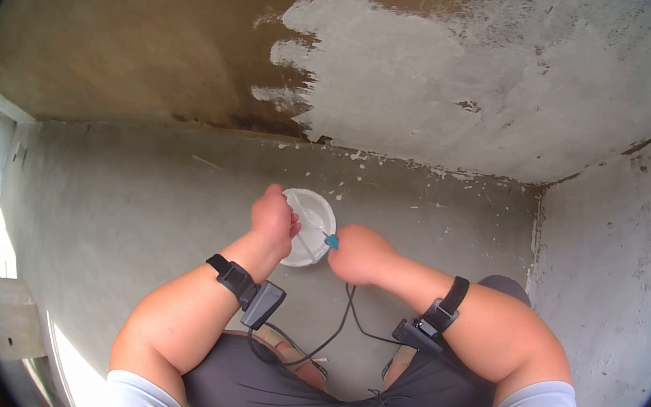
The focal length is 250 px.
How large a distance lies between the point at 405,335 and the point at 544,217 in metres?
0.741

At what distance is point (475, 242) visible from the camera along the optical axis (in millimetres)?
651

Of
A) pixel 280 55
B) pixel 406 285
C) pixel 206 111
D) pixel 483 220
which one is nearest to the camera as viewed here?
pixel 406 285

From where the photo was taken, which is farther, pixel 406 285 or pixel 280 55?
pixel 280 55

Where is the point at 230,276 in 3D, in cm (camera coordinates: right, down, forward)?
(-11.8, 9.3, 28.5)

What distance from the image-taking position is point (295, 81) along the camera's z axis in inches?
16.08

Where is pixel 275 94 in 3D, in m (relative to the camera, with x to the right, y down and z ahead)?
(-0.104, -0.217, 0.459)

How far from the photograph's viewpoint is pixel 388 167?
2.272ft

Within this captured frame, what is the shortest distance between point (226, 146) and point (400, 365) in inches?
31.67

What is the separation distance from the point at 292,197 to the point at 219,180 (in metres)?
0.317

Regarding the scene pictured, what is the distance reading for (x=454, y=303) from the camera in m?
0.244

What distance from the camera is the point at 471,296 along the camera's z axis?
9.53 inches

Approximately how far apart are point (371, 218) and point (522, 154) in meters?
0.452

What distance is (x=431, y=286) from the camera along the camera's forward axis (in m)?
0.271

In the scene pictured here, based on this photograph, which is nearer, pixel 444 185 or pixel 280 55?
pixel 280 55

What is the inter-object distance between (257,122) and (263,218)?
0.366 meters

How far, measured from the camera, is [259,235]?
0.334 metres

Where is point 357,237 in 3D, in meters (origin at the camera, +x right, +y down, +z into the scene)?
(0.043, 0.047, 0.339)

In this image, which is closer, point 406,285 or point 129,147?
point 406,285

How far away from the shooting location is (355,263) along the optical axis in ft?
1.034

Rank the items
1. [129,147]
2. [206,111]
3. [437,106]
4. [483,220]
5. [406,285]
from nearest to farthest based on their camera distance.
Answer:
1. [406,285]
2. [437,106]
3. [206,111]
4. [483,220]
5. [129,147]

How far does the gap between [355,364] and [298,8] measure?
833 mm

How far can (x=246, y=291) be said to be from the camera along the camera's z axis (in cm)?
29.7
